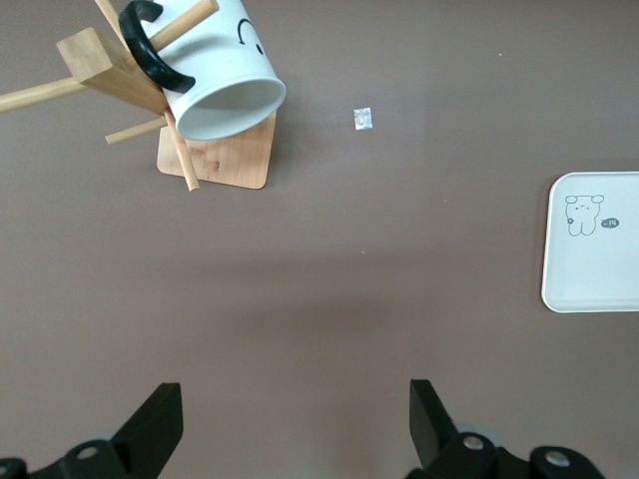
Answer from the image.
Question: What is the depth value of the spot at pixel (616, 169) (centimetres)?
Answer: 57.8cm

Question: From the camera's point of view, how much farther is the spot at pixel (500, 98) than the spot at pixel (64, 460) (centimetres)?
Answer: 45.9cm

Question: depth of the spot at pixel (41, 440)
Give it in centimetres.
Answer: 64.1cm

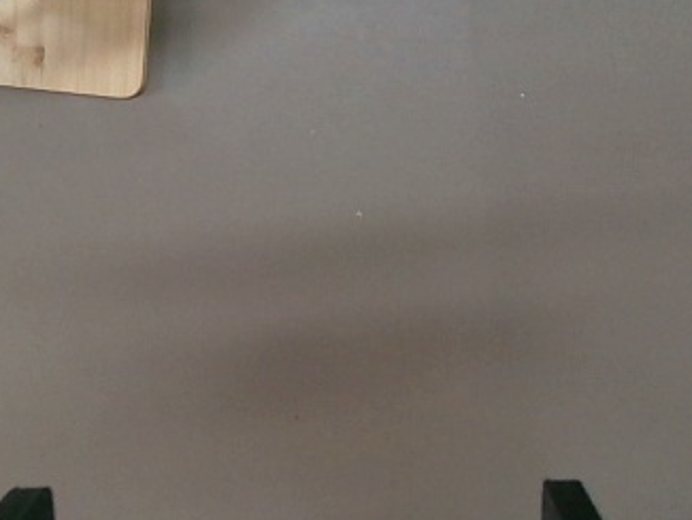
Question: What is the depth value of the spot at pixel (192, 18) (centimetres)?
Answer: 57.3cm

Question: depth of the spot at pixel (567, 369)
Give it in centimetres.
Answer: 63.2cm

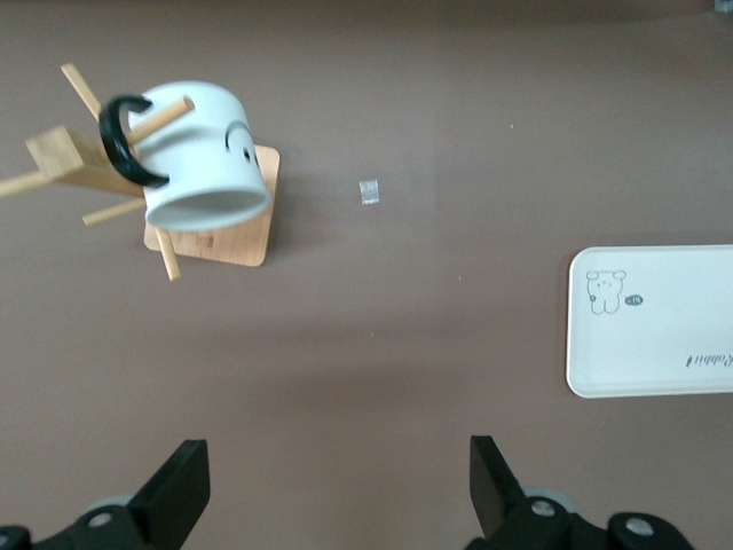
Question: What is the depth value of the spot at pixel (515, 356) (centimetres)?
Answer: 63.9cm

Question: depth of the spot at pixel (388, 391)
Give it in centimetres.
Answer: 63.3cm

